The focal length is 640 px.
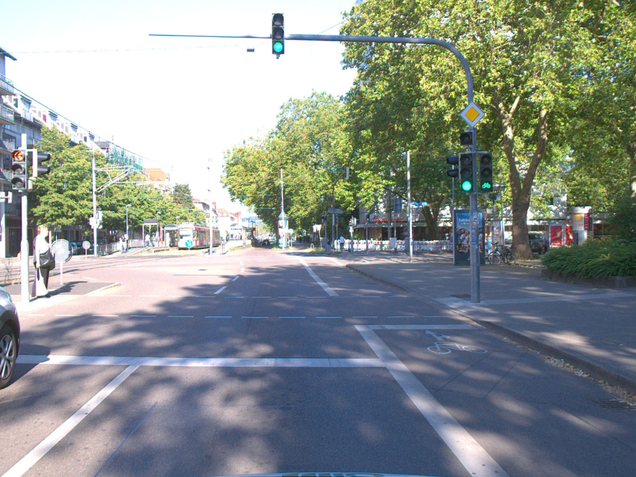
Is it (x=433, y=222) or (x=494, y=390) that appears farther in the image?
(x=433, y=222)

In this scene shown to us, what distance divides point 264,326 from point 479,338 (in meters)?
3.55

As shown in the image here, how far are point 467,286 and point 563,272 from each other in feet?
10.3

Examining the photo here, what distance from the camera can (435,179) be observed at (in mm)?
64372

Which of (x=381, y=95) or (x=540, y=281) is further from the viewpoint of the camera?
(x=381, y=95)

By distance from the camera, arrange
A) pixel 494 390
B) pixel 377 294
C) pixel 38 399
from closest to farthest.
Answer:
pixel 38 399 → pixel 494 390 → pixel 377 294

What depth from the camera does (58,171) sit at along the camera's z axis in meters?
71.2

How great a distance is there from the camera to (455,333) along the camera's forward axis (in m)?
10.4

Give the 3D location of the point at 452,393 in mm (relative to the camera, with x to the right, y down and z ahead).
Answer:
(1370, 1507, 6582)

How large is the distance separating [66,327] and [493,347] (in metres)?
6.74

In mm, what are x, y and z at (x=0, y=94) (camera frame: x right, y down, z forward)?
(-30461, -13181, 60730)

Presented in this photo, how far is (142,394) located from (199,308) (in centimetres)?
743

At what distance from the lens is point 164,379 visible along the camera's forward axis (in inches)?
274

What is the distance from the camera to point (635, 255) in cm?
1637

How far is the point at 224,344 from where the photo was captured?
30.5ft

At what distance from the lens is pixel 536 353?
8782mm

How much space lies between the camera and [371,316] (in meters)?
12.4

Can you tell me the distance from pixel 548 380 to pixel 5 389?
18.6 feet

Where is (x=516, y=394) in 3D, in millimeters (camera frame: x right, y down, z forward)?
(1981, 1489, 6495)

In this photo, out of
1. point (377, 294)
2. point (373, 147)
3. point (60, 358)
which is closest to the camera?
point (60, 358)

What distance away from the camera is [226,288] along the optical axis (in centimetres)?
1956

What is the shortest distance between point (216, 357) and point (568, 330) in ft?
17.3
